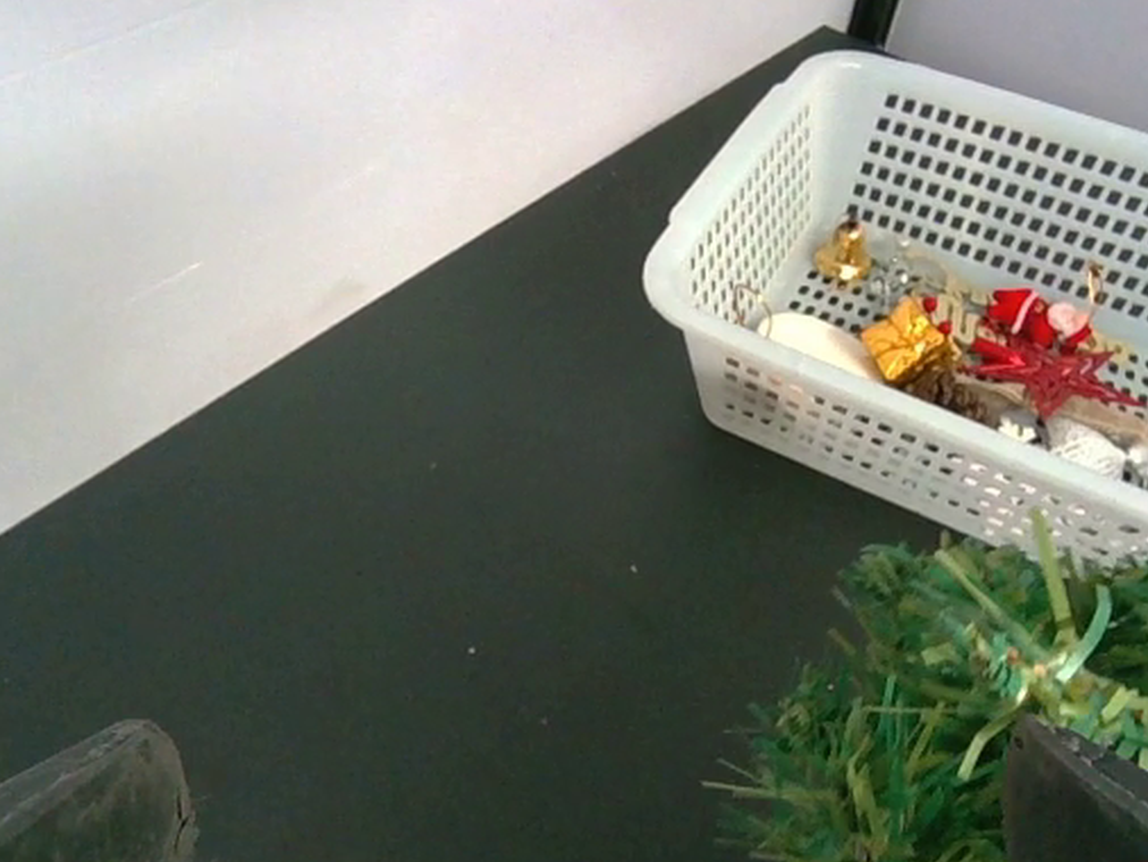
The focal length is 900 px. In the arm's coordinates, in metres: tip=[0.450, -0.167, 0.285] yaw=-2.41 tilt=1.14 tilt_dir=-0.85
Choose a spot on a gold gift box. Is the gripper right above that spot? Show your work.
Gold gift box: at (908, 339)
Spot straight below the gripper: below the image
Error right in the image ≈ 0.161 m
Error up in the image ≈ 0.305 m
Image right, in the arm's axes = (cos(yaw), sin(yaw)) = (cos(-2.41), sin(-2.41)) = (-0.744, -0.668)
Image up, in the arm's axes = (-sin(yaw), cos(yaw)) = (0.668, -0.744)
Move = error right * image right + error up * image up = 0.161 * (-0.744, -0.668) + 0.305 * (0.668, -0.744) = (0.084, -0.334) m
New position = tip + move = (0.450, -0.167) + (0.084, -0.334) = (0.534, -0.501) m
Distance to move = sqrt(0.084^2 + (-0.334)^2) = 0.344 m
Lined up (within 0.02 m)? 0.344 >= 0.02, so no
